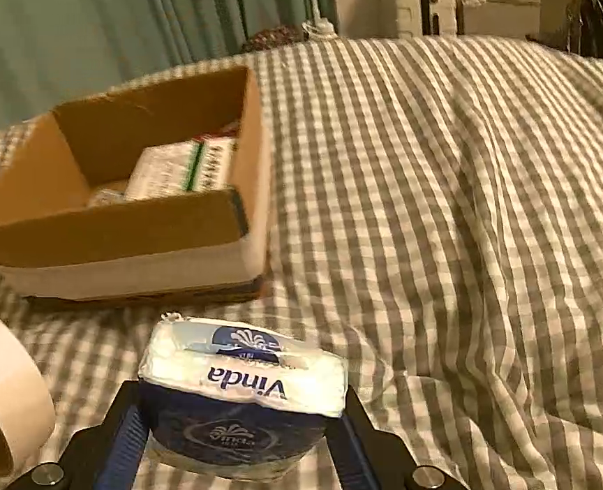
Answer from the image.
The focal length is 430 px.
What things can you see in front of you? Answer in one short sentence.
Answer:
I can see a Vinda tissue pack, an open cardboard box with small packages inside, part of a white rounded object, a checked cloth and a greenish curtain.
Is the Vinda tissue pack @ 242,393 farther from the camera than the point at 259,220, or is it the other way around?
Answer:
It would be the point at 259,220.
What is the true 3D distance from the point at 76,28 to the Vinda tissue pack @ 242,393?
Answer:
The distance is about 155.7 centimetres.
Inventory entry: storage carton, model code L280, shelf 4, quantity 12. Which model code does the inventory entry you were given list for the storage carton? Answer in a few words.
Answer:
Model code L280.
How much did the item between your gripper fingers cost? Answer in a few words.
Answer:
I can't tell its price.
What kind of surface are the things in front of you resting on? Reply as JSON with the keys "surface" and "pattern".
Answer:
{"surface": "cloth", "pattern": "checked"}
